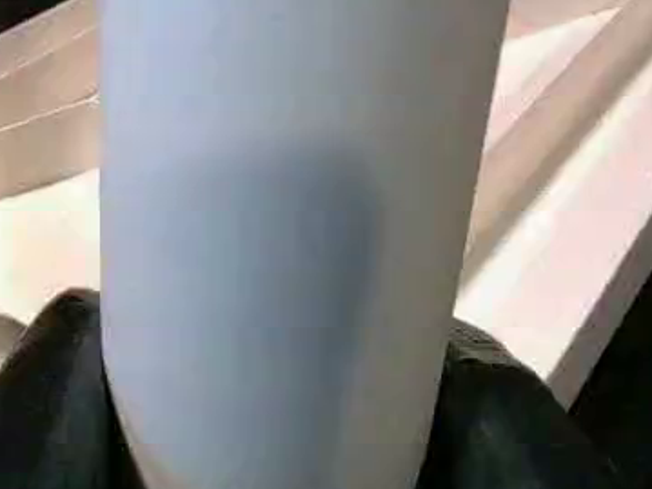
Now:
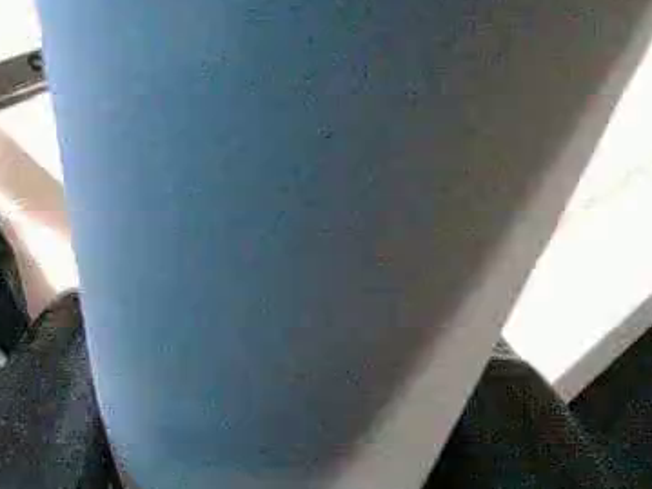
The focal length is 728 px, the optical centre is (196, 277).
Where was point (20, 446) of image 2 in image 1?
on the gripper
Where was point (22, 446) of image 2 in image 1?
on the gripper
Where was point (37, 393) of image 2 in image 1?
on the gripper
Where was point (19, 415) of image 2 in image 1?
on the gripper
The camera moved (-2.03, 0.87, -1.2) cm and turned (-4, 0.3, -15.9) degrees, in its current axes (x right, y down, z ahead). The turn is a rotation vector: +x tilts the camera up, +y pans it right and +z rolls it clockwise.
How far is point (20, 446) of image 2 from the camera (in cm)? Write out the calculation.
In image 1: it moves with the camera, so can't triangulate
Estimated depth ≈ 6.8 cm
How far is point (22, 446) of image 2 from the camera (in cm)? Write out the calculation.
In image 1: it moves with the camera, so can't triangulate
Estimated depth ≈ 6.8 cm
